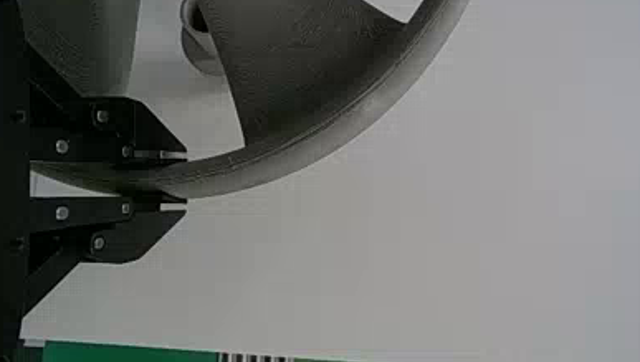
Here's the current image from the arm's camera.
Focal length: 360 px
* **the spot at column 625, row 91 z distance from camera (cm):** 36.9
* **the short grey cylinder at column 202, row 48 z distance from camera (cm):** 28.6
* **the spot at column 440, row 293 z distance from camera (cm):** 36.5
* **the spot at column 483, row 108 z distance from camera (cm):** 37.1
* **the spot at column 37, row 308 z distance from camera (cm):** 36.6
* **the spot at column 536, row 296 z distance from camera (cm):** 36.5
